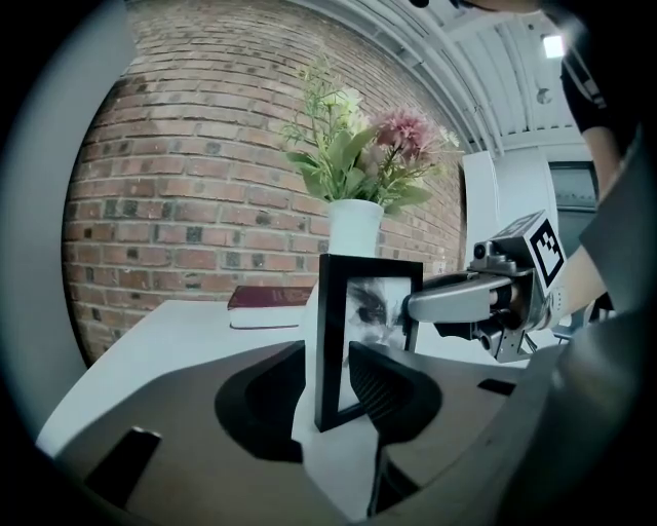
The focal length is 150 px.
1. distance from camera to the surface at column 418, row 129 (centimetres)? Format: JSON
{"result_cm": 9.1}
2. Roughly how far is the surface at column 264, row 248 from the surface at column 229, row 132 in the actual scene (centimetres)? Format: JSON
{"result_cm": 35.0}
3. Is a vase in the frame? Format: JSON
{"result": true}
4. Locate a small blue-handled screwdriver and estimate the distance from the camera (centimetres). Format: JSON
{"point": null, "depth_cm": null}
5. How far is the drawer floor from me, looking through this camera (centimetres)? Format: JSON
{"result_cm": null}
